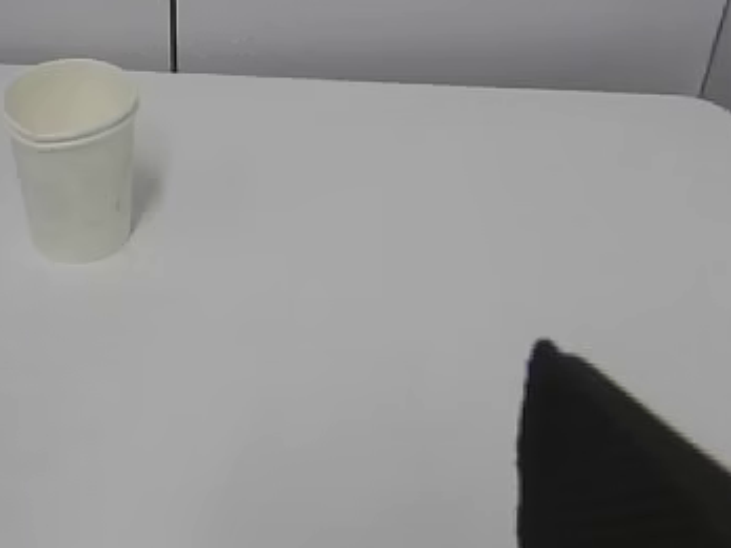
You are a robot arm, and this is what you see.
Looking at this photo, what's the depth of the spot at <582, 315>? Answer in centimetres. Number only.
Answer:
53.8
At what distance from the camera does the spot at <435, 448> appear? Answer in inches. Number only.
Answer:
18.1
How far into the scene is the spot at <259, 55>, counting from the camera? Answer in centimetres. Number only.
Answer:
71.9
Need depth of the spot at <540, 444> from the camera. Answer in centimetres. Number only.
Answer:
11.6
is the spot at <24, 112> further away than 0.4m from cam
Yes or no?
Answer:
yes
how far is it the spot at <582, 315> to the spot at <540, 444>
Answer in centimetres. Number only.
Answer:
43.2
